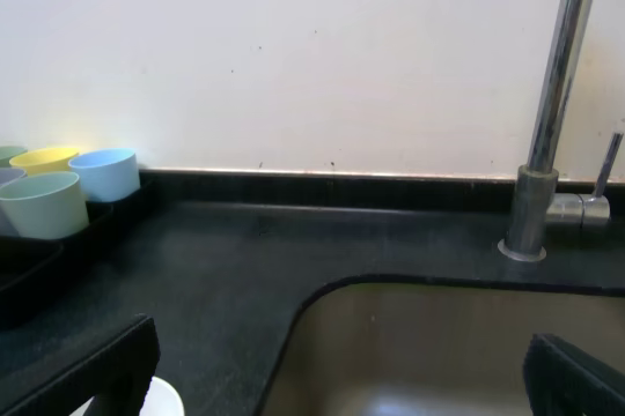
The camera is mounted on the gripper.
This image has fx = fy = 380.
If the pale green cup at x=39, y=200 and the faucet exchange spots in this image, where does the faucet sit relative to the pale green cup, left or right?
left

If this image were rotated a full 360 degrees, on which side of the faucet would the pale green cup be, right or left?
left

